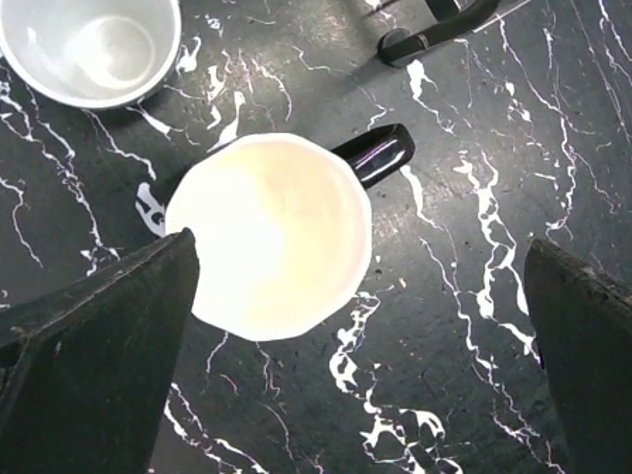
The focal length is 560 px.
<question>Cutting the print down the middle and keeping only the right piece, would you still have most of the small white cup near (85, 17)?</question>
<answer>no</answer>
<question>Would panning the wrist camera slightly right bring the small white cup near (85, 17) nearer the image centre?</question>
<answer>no</answer>
